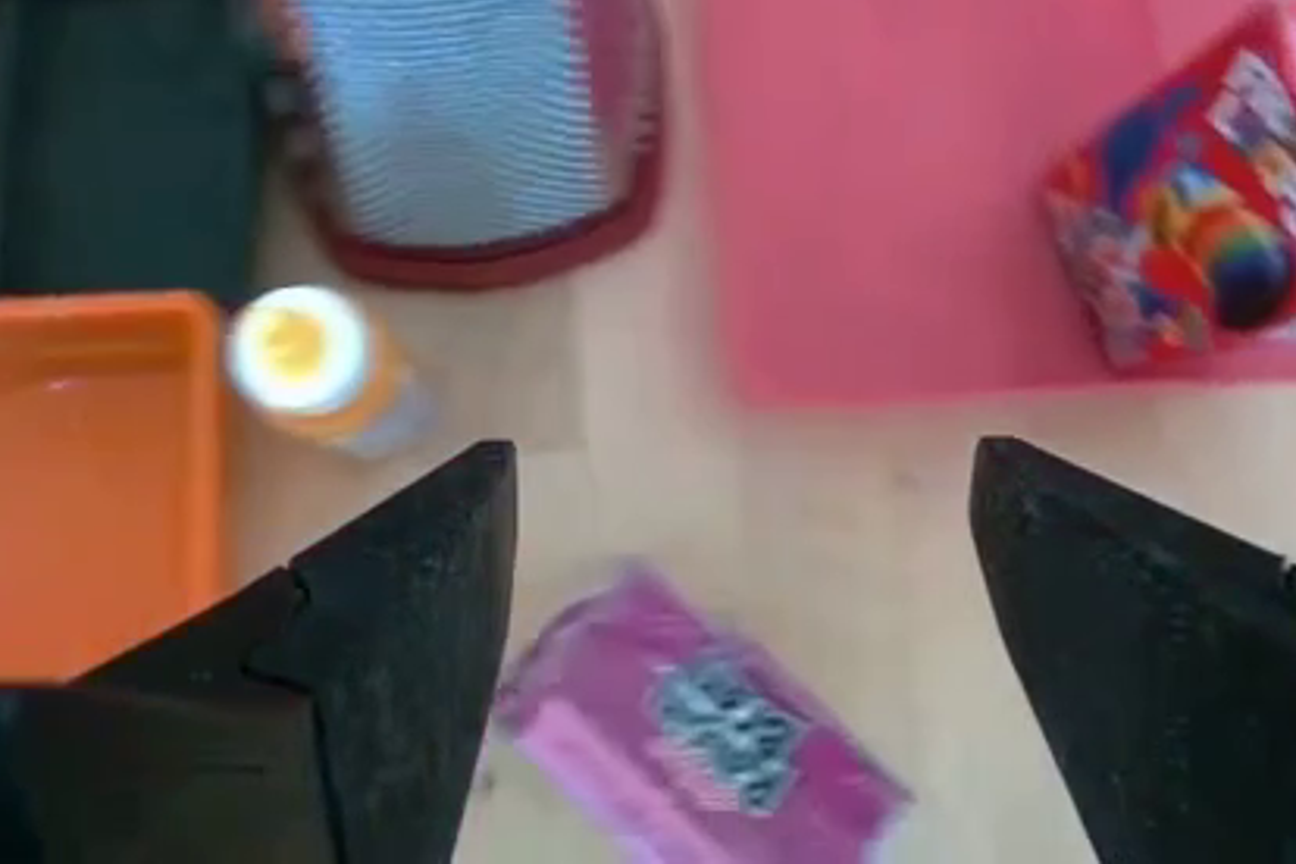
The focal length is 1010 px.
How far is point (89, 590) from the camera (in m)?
0.292
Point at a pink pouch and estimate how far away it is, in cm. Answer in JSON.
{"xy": [680, 724], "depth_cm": 18.9}
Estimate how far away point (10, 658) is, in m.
0.286
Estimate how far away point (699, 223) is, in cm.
33.4
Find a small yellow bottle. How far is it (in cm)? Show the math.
Location: (314, 364)
Opposite edges: (272, 428), (378, 322)
Size in pixels = sqrt((378 - 272)**2 + (428 - 322)**2) = 150 px
Actual size ~ 3.5 cm
Depth = focal length * actual size / size in pixels = 1010 * 3.5 / 150 = 23.6 cm
